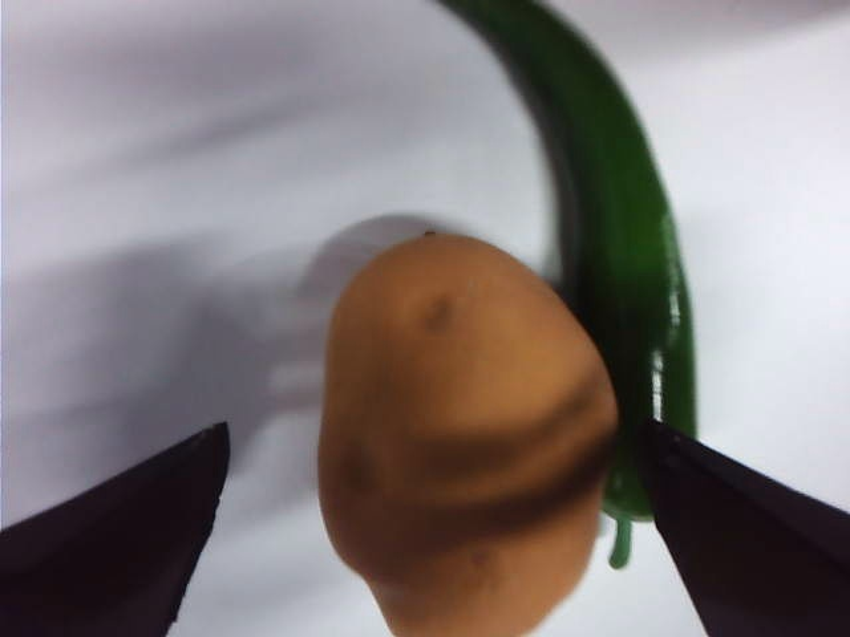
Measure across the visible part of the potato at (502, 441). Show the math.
True span ≈ 6.2 cm
Edge pixels: (320, 426), (609, 451)
Span in pixels = √((609 − 320)² + (451 − 426)²) = 290 px
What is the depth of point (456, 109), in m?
0.172
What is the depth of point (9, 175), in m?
0.162
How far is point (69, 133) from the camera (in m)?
0.163
